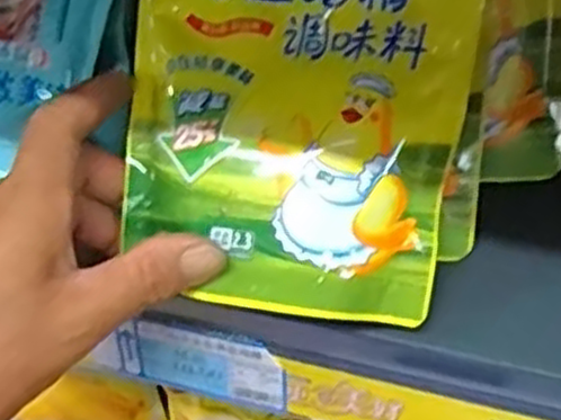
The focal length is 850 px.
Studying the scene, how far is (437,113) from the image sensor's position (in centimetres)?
33.8

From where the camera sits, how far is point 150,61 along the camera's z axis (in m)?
0.37

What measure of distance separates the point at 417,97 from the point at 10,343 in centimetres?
18.0

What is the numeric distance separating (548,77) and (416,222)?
0.10 meters

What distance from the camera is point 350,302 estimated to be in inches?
13.38

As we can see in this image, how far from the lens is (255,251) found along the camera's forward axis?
13.20 inches

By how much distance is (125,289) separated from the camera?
0.32 m

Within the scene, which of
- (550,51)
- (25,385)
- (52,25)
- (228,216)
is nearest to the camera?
(25,385)

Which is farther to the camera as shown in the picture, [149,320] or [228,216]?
[149,320]

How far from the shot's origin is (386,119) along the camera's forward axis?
338mm

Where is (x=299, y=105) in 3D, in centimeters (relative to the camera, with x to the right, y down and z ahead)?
(0.8, -4.2, 34.6)

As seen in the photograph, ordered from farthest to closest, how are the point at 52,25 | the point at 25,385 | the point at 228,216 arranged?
the point at 52,25
the point at 228,216
the point at 25,385

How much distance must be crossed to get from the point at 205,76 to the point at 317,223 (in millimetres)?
78

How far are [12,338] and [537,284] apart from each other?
0.22 m

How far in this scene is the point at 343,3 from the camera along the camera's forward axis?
0.35m

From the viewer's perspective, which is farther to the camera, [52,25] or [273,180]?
[52,25]

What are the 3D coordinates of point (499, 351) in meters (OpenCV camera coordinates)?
(0.093, 0.060, 0.351)

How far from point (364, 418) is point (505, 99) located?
0.16 m

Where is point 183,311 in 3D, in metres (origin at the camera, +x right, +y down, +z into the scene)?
(-0.043, 0.045, 0.374)

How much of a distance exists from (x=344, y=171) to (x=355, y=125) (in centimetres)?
1.9

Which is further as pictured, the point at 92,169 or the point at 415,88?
the point at 92,169

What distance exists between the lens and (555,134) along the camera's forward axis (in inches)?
15.35

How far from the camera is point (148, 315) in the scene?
1.261 feet
